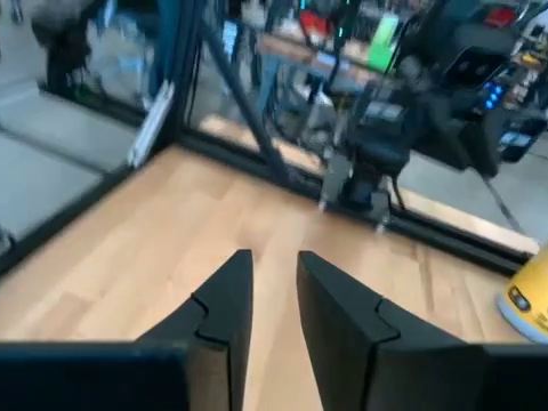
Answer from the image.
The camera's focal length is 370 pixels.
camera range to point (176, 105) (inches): 25.4
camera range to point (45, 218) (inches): 16.9
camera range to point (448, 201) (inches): 111.6
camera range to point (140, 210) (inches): 19.9
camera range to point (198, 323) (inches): 2.5
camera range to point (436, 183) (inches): 120.4
